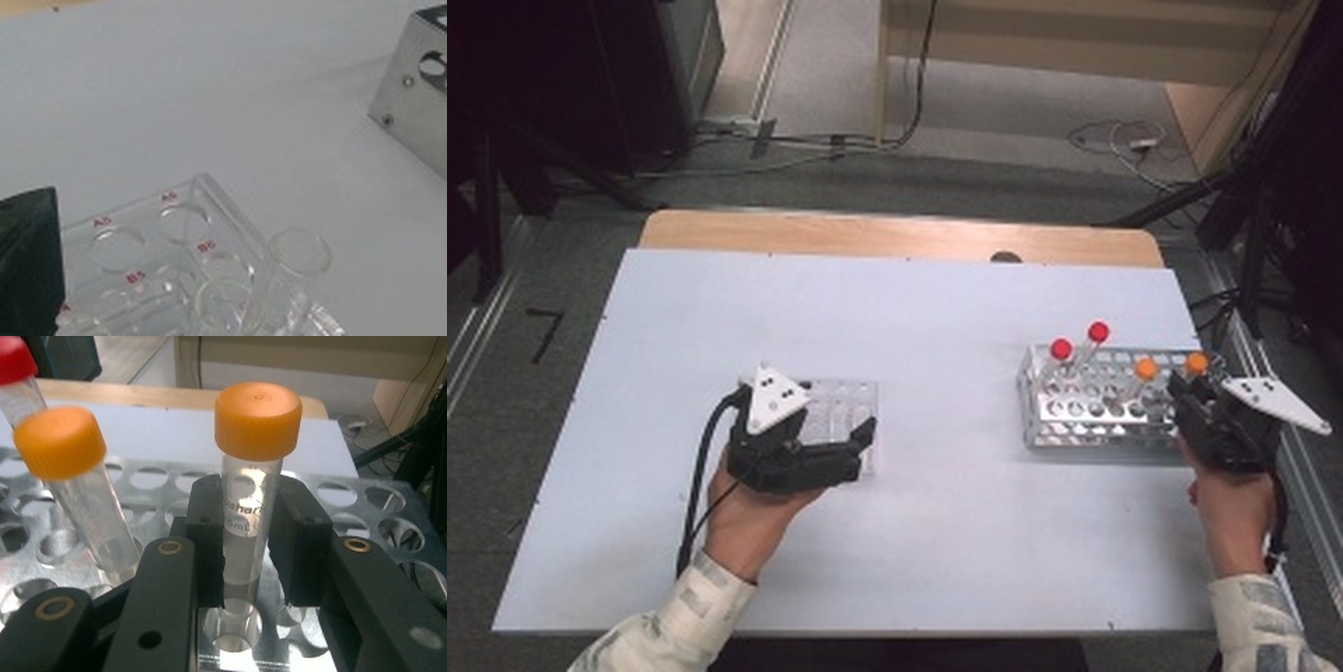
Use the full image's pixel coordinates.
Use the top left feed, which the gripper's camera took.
The camera sees pixel [15, 247] at a depth of 7.7 centimeters.
Along the camera's viewing axis, pixel [100, 56] is 35.5 centimeters out.
From the lens, pixel [433, 223] is about 28.8 centimeters away.
The depth of pixel [182, 68] is 35.9 centimeters.
Of pixel [46, 35] and pixel [150, 170], nearest the camera position is pixel [150, 170].
Pixel [30, 160] has a depth from the camera of 27.6 centimeters.
